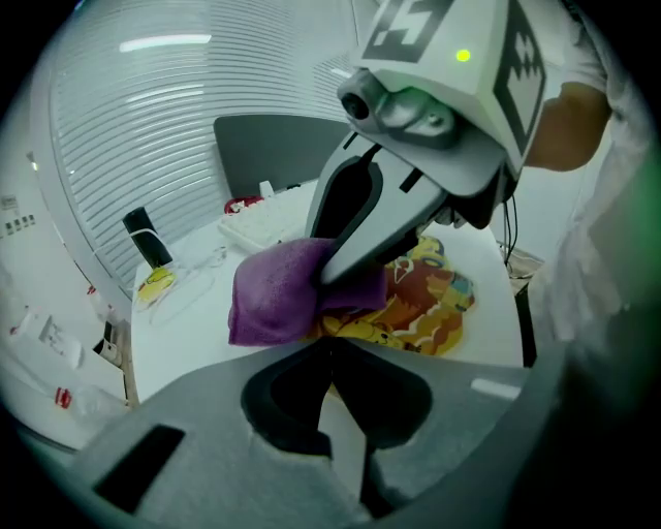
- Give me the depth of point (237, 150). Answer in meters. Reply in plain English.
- Point (237, 150) appears at a camera distance of 0.316m.
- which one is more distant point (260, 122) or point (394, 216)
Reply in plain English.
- Looking at point (260, 122) and point (394, 216), the one further back is point (260, 122).
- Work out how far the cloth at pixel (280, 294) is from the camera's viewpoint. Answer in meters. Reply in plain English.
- The picture puts the cloth at pixel (280, 294) at a depth of 0.103m.
